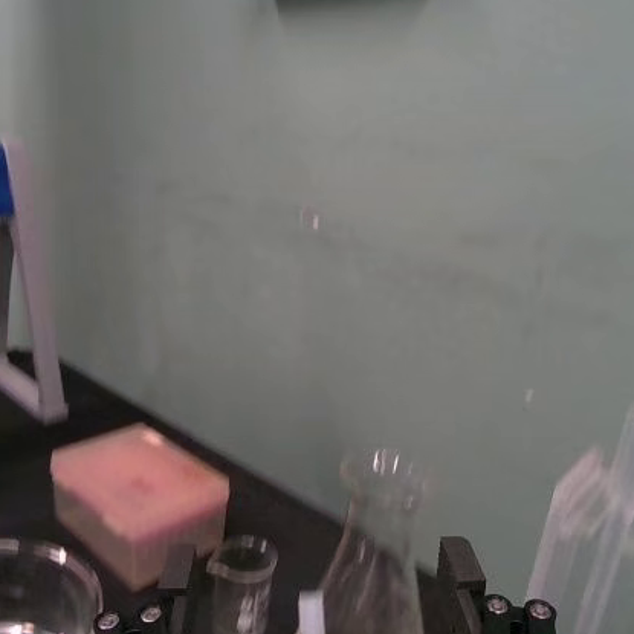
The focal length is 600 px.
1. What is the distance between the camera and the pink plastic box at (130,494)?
16.6 in.
